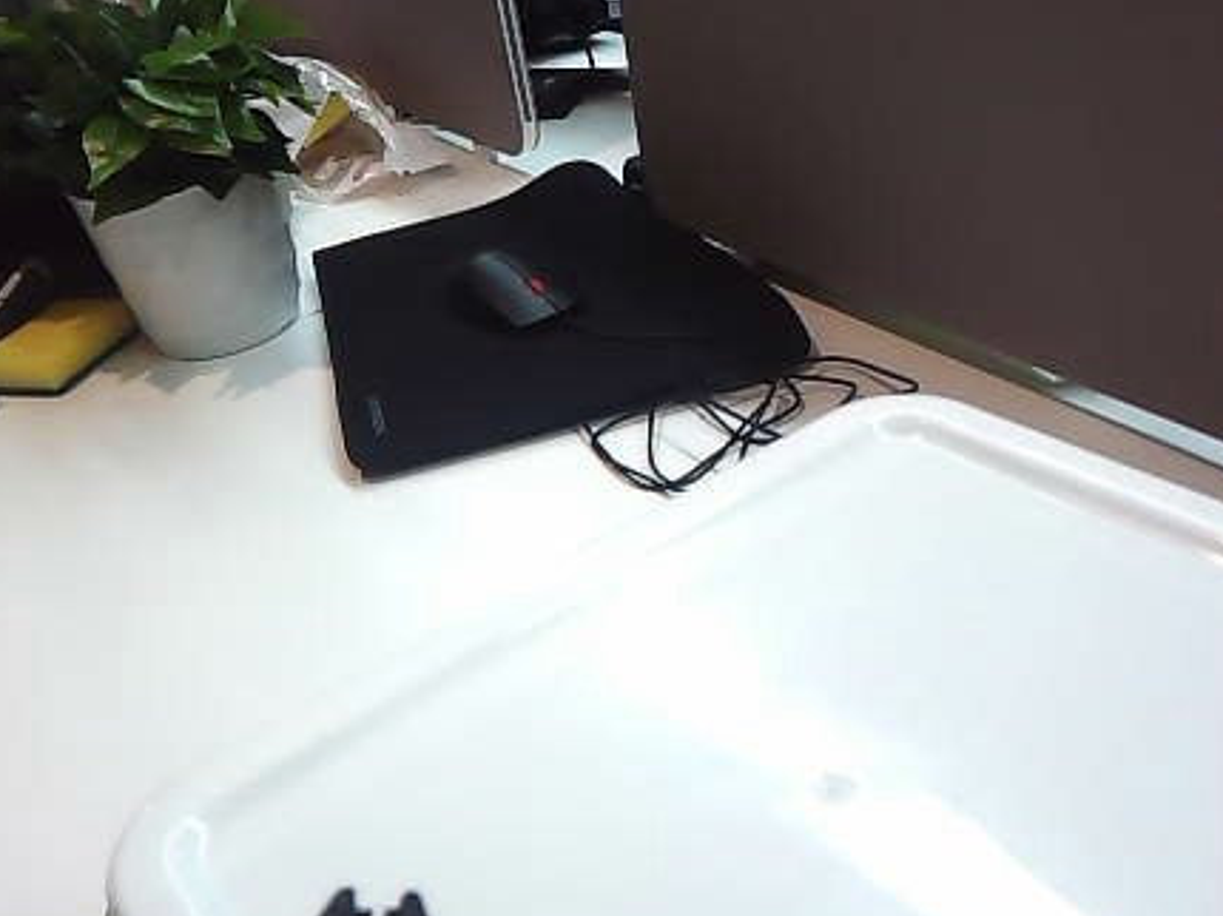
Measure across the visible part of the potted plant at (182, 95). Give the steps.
Real span ≈ 18.5 cm
Endpoints: (80, 214), (261, 6)
Span in pixels = √((261 − 80)² + (214 − 6)²) = 276 px
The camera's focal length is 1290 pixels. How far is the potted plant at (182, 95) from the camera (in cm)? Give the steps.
Depth = focal length × real span ÷ span in pixels = 1290 × 18.5 ÷ 276 = 86.5 cm
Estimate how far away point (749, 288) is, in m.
0.843
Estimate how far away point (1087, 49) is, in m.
0.586
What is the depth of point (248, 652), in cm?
63.7
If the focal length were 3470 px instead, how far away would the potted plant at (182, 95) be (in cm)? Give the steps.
Depth = focal length × real span ÷ span in pixels = 3470 × 18.5 ÷ 276 = 232.6 cm
